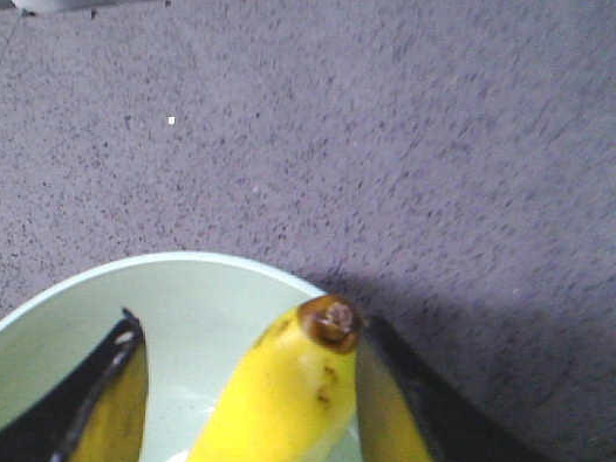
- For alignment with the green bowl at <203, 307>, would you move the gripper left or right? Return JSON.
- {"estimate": "left"}
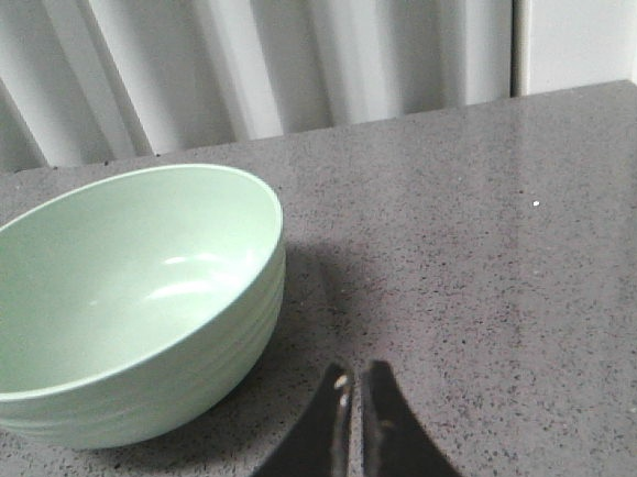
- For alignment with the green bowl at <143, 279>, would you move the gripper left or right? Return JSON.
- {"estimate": "left"}
